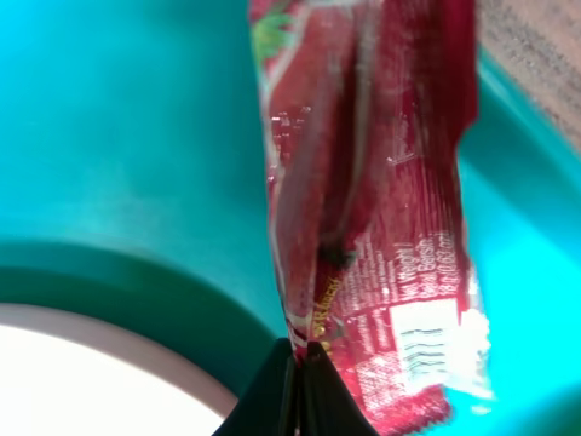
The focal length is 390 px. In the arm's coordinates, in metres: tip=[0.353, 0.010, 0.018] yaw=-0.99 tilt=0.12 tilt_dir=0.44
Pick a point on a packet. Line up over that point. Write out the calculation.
Packet: at (366, 61)
Spot straight below the gripper: (294, 305)
Error right in the picture ≈ 0.016 m
Error up in the picture ≈ 0.068 m
Picture right, in the arm's axes = (cos(yaw), sin(yaw)) = (cos(-0.99), sin(-0.99)) = (0.549, -0.836)
Picture up, in the arm's axes = (-sin(yaw), cos(yaw)) = (0.836, 0.549)
Move = error right · picture right + error up · picture up = 0.016 · (0.549, -0.836) + 0.068 · (0.836, 0.549) = (0.066, 0.024) m
Goal = tip + move = (0.353, 0.010) + (0.066, 0.024) = (0.419, 0.034) m
Length of the move = √(0.066² + 0.024²) = 0.070 m
Lined up before the move (within 0.02 m)? 0.070 ≥ 0.02, so no
